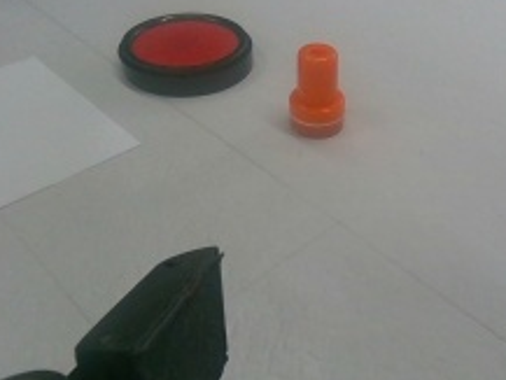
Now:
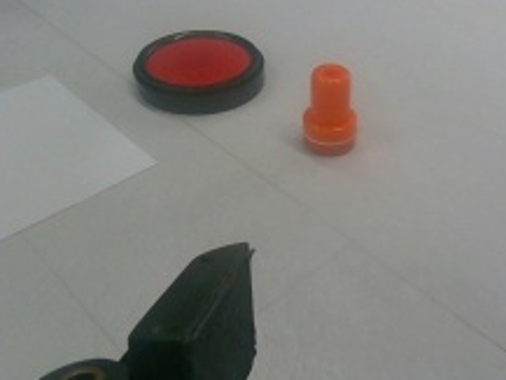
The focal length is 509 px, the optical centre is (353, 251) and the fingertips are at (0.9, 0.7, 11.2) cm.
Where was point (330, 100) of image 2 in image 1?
[317, 80]
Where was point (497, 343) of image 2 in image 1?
[486, 325]
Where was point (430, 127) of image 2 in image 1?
[420, 110]
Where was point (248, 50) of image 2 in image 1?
[236, 32]
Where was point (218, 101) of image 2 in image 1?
[204, 83]
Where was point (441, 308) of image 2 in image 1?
[429, 290]
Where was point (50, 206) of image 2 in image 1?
[28, 185]
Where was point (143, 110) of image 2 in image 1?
[127, 92]
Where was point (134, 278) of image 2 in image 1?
[112, 257]
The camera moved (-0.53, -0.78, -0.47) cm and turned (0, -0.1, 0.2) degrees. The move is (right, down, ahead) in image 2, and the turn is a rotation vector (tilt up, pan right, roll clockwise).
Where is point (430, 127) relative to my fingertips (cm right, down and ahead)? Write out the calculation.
Same point in image 1: (420, 110)
Lens distortion: small
Without the rotation = (420, 110) rotated by (0, 0.1, -0.2) degrees = (420, 110)
Disparity in y = 110 - 127 = -17 px
Pixels from centre = 110 - 251 = -141 px
Depth = (focal length * move down - pixels from centre * move ahead) / disparity = (509 * (-0.78) - (-141) * (-0.47)) / (-17) = (-397.02 - 66.27) / (-17) = -463.29 / (-17) = 27.3 cm
Right of the camera = (x - centre x) * depth / focal length = (430 - 353) * 27.3 / 509 = 4.1 cm
Down from the camera = (y - centre y) * depth / focal length = (127 - 251) * 27.3 / 509 = -6.7 cm
Offset = (right, down, depth) - fingertips = (4.1, -6.7, 27.3) - (0.9, 0.7, 11.2) = (3.2, -7.4, 16.1) cm
Would the fingertips close on that exact spot? no
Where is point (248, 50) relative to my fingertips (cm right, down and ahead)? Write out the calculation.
Same point in image 1: (236, 32)
Lens distortion: small
Without the rotation = (236, 32) rotated by (0, 0.1, -0.2) degrees = (236, 32)
Disparity in y = 32 - 50 = -18 px
Pixels from centre = 32 - 251 = -219 px
Depth = (focal length * move down - pixels from centre * move ahead) / disparity = (509 * (-0.78) - (-219) * (-0.47)) / (-18) = (-397.02 - 102.93) / (-18) = -499.95 / (-18) = 27.8 cm
Right of the camera = (x - centre x) * depth / focal length = (248 - 353) * 27.8 / 509 = -5.7 cm
Down from the camera = (y - centre y) * depth / focal length = (50 - 251) * 27.8 / 509 = -11.0 cm
Offset = (right, down, depth) - fingertips = (-5.7, -11.0, 27.8) - (0.9, 0.7, 11.2) = (-6.6, -11.7, 16.6) cm
Would the fingertips close on that exact spot? no
